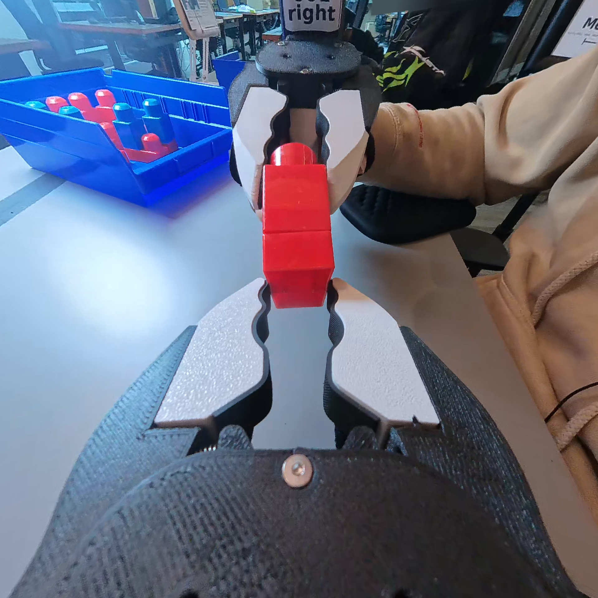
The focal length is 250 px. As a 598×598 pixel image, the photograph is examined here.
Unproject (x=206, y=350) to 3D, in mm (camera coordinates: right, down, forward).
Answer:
(-30, 17, 83)

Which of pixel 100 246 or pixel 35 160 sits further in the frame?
pixel 35 160

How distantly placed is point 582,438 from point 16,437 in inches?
14.86

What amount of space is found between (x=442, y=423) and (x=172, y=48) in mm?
4575

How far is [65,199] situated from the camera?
356 millimetres

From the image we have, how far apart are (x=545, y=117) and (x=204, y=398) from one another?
1.262 feet

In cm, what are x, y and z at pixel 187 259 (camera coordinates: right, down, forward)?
(-12.6, -4.5, 28.2)

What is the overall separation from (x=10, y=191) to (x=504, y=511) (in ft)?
1.94

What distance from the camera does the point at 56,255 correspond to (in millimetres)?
278

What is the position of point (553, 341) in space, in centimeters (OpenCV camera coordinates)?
(21.1, 3.5, 20.8)

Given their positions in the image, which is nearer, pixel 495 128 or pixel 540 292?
pixel 540 292

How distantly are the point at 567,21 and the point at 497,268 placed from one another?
395mm

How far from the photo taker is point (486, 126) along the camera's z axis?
10.89 inches

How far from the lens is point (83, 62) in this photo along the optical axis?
107.46 inches

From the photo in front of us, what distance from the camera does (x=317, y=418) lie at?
177 mm

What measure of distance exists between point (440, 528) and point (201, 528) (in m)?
0.04

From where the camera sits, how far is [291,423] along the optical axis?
6.86 inches

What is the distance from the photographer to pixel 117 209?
342mm

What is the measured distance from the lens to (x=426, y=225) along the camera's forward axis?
0.31 m

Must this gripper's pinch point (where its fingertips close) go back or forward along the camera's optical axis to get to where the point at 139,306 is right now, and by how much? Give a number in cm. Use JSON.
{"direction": "forward", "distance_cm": 9.2}

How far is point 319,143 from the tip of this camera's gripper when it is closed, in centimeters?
12.3

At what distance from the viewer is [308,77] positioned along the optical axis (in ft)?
0.54

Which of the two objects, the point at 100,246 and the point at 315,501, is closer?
the point at 315,501

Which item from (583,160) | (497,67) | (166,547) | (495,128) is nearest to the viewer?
(166,547)

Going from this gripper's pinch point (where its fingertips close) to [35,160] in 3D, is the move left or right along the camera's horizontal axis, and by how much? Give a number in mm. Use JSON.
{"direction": "left", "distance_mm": 405}

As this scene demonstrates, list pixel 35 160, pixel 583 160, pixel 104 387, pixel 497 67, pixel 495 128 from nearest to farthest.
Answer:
1. pixel 104 387
2. pixel 583 160
3. pixel 495 128
4. pixel 35 160
5. pixel 497 67

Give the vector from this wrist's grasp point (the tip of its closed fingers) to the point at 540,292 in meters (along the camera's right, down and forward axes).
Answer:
(0.218, 0.003, 0.081)
